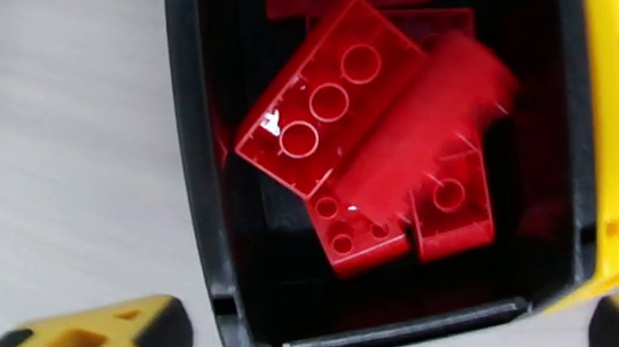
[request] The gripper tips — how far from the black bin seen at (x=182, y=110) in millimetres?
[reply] about 75 mm
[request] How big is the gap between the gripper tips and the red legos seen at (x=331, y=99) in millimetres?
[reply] about 80 mm
